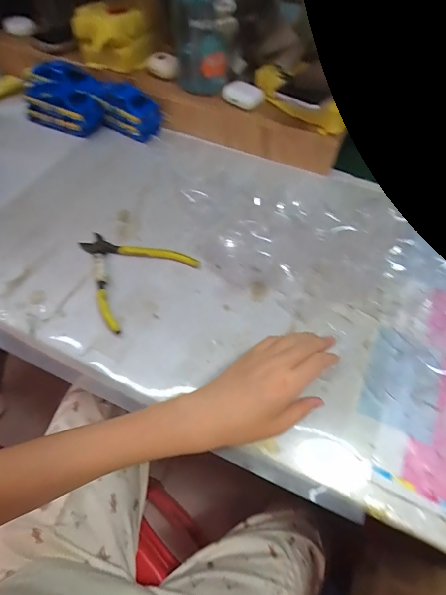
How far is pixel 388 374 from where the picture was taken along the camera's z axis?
344 mm

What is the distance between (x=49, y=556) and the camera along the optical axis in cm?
39.2

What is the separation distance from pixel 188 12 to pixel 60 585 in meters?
0.792

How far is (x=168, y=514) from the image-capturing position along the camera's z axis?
0.821 meters

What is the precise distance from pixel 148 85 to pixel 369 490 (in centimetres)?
63.0

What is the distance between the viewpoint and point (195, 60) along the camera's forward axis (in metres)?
0.531

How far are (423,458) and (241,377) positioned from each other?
0.619ft

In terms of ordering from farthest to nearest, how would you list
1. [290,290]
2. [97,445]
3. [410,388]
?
[290,290], [410,388], [97,445]

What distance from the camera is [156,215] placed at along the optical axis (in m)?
0.470

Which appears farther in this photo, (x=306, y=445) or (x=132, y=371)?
(x=132, y=371)

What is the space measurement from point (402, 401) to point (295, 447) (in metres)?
0.120

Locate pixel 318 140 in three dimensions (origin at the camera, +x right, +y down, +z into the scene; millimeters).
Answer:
(145, -237, 494)

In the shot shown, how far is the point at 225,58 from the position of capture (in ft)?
1.758

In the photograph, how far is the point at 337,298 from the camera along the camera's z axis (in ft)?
1.276

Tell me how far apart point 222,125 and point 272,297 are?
333mm

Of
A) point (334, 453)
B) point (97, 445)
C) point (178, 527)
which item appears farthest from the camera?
point (178, 527)

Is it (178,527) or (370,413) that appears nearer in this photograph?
(370,413)

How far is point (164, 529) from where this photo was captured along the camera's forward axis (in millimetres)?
876

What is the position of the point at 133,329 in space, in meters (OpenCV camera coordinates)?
(-0.099, 0.035, 0.361)

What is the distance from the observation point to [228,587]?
1.436 feet

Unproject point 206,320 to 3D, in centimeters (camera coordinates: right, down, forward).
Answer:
(-1.9, 2.7, 37.2)

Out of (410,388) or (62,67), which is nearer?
(410,388)

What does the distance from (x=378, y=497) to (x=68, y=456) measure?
0.872 ft
